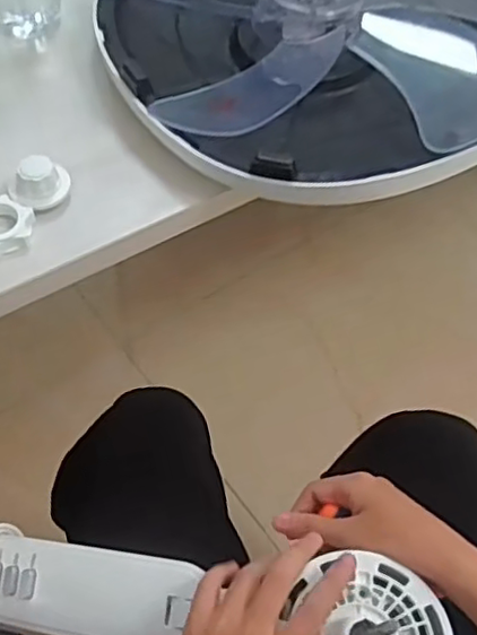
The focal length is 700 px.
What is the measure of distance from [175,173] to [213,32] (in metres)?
0.172

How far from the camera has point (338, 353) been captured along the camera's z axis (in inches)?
60.88

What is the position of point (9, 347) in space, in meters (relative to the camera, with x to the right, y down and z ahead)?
(-0.467, 0.060, 1.381)

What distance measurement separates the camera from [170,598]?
0.494 m

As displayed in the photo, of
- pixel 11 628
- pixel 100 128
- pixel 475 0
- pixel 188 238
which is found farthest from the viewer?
pixel 188 238

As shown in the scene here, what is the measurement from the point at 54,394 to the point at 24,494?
21.1 centimetres

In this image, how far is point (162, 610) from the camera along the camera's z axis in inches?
19.49

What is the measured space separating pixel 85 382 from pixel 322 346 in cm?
52.0

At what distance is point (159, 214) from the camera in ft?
1.918

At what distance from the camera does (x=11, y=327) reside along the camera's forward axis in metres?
1.403

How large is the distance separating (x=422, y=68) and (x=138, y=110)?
0.235 m

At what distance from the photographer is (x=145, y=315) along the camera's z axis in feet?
4.814

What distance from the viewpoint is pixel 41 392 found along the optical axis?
4.480 ft

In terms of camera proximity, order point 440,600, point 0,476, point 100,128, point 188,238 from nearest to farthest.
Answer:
point 440,600
point 100,128
point 0,476
point 188,238

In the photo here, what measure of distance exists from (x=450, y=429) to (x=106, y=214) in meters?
0.432

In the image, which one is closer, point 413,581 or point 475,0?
point 413,581

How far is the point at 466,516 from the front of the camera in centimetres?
71.2

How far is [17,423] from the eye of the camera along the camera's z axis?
1.322 m

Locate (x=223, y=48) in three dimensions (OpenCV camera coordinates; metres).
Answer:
(-0.018, -0.246, 0.689)

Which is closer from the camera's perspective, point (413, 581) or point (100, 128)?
point (413, 581)

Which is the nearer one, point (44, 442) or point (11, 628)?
point (11, 628)

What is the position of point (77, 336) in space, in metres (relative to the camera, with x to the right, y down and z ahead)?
(-0.340, 0.039, 1.445)

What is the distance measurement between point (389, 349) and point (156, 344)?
20.09 inches
